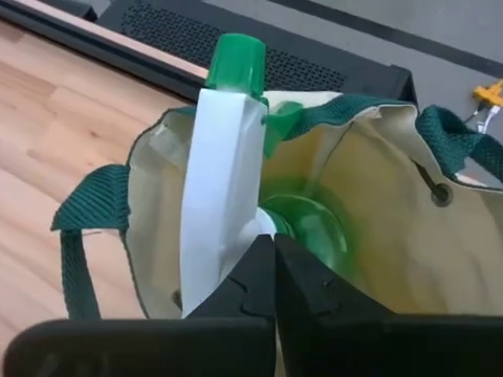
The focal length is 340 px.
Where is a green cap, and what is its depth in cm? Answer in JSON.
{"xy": [237, 64], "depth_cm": 11.4}
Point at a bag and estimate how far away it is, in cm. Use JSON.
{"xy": [463, 245], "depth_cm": 15.4}
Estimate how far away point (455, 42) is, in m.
1.339
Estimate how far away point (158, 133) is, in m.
0.136
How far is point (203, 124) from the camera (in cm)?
10.7
